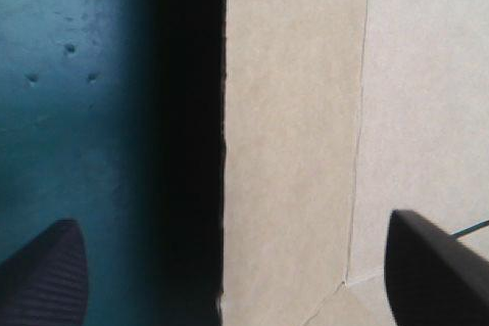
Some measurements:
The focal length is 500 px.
From the end effector's own viewpoint, up or down to point at the box at pixel 439,53? Tell me briefly.
Answer: Up, in the image.
Estimate the left/right move needed to align the gripper with the box at pixel 439,53. In cm, please. Tell me briefly.
Answer: Probably 9.9 cm right.
How far in front of the tool tip does the box at pixel 439,53 sit along the gripper's pointing direction, ignoring sideways offset (cm)? Tell me briefly.
Answer: 13.6 cm more.
